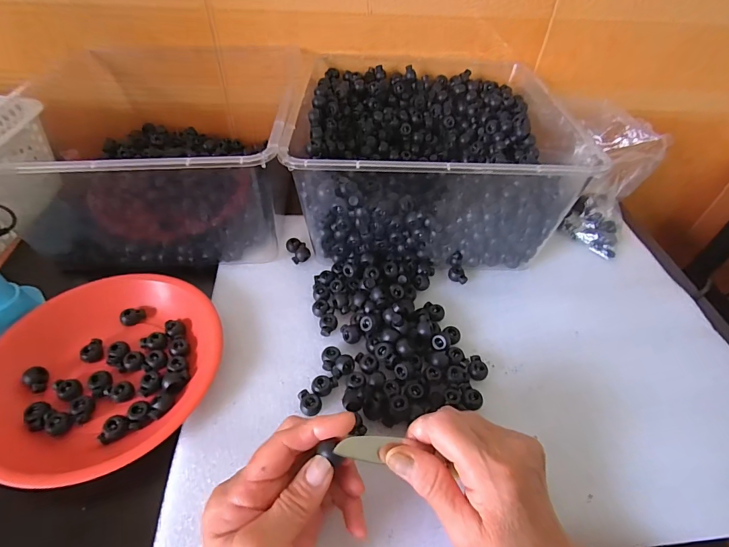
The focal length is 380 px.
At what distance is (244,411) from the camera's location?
32.5 centimetres

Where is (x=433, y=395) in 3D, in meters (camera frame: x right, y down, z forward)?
(0.058, 0.103, 0.327)

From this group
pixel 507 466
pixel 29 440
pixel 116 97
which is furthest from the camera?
pixel 116 97

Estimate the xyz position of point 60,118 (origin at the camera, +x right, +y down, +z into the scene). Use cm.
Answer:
(-43.7, -22.3, 55.2)

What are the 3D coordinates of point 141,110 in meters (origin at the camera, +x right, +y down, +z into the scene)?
(-0.331, -0.241, 0.571)

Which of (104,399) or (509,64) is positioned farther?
(509,64)

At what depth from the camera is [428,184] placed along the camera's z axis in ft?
1.675

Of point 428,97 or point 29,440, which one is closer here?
point 29,440

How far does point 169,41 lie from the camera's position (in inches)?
20.12

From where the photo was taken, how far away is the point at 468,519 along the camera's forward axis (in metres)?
0.224

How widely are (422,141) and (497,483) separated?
40.8 centimetres

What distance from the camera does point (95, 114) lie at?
1.864ft

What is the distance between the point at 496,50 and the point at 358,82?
201 mm

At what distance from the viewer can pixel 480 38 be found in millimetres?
519

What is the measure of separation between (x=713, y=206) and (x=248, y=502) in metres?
0.865

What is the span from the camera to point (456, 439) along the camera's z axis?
241 mm

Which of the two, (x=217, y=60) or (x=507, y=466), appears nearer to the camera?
(x=507, y=466)

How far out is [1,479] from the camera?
0.264m

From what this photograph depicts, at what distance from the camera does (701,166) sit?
655 mm

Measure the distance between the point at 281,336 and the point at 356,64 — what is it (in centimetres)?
39.3

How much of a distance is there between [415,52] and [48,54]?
0.484m

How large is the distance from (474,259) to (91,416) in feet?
1.292

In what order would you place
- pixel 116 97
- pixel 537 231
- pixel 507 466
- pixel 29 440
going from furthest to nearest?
pixel 116 97 > pixel 537 231 > pixel 29 440 > pixel 507 466
